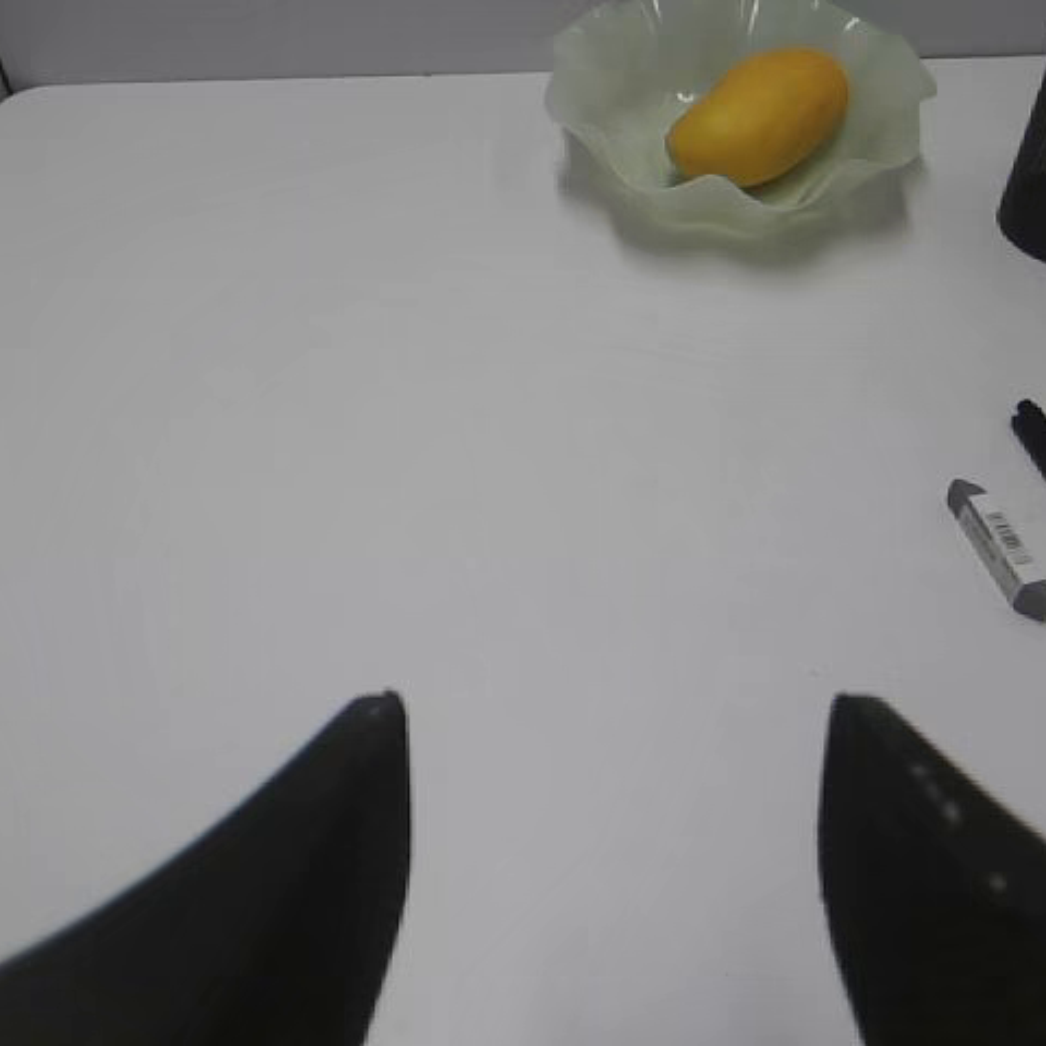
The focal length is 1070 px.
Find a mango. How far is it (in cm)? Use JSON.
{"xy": [779, 103], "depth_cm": 56.4}
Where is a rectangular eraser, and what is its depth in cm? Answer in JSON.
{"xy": [1003, 550], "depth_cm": 41.9}
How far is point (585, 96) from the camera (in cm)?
59.1
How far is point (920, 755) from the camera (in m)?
0.10
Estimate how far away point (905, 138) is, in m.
0.56
